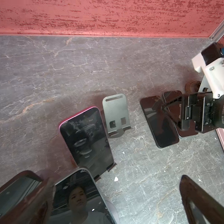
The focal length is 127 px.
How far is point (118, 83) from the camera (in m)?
0.415
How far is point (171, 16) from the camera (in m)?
0.523
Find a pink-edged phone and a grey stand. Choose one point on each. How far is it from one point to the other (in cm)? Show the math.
Pink-edged phone: at (87, 139), depth ≈ 22.2 cm
Grey stand: at (115, 112), depth ≈ 28.4 cm
Difference across the image ≈ 6.5 cm
Depth difference = 28.4 − 22.2 = 6.2 cm
Total distance = √(difference across the image² + depth difference²) = √(6.5² + 6.2²) = 9.0 cm
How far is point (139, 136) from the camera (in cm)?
34.8
